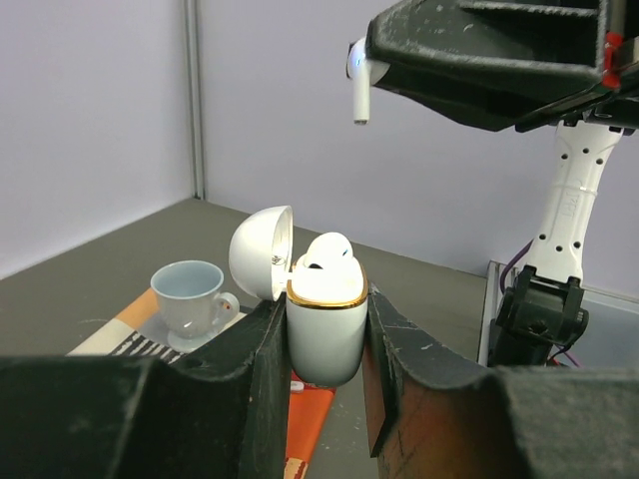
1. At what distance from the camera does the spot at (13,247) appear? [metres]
0.636 m
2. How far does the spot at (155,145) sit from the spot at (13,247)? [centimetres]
34.4 cm
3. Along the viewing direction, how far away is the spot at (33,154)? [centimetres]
62.9 cm
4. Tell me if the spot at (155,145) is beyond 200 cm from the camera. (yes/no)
No
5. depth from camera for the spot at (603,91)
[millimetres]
142 mm
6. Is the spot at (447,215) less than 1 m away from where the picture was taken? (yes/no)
Yes
